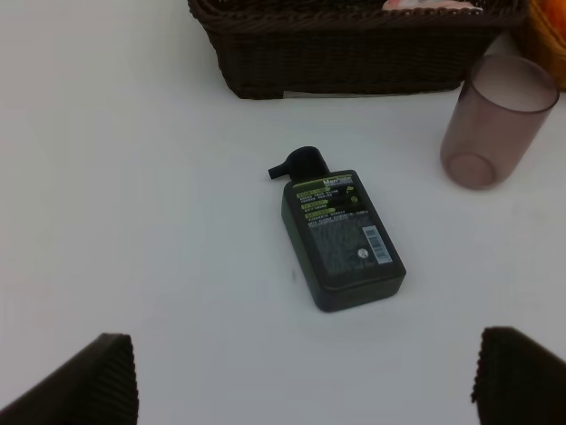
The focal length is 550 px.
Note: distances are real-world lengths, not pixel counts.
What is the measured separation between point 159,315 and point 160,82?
0.26 metres

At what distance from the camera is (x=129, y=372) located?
0.12 meters

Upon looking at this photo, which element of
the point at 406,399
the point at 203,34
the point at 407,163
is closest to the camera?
the point at 406,399

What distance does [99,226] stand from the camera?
1.430 feet

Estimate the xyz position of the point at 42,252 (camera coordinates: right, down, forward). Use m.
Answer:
(-0.181, 0.030, 0.419)

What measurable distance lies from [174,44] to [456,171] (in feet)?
1.05

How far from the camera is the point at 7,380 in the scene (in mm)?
359

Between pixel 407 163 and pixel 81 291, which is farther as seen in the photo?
pixel 407 163

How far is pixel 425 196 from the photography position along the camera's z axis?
473mm

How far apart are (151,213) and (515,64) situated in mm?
310

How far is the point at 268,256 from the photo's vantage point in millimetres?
427

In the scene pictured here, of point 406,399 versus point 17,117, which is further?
point 17,117

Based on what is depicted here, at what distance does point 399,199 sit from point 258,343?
17.8cm

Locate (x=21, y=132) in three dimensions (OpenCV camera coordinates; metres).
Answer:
(-0.231, -0.071, 0.494)

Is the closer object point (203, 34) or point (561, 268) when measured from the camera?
point (561, 268)

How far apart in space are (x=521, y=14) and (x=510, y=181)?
0.14m

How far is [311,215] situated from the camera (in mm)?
406

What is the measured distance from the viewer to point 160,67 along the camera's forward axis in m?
0.56

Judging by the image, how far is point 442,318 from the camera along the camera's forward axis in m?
0.40

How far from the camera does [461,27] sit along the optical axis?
0.47 meters

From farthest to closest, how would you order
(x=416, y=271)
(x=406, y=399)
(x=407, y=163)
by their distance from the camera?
(x=407, y=163) > (x=416, y=271) > (x=406, y=399)

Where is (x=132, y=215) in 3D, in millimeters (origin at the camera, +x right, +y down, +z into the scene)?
(-120, 3, 444)

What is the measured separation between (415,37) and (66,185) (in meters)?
0.32
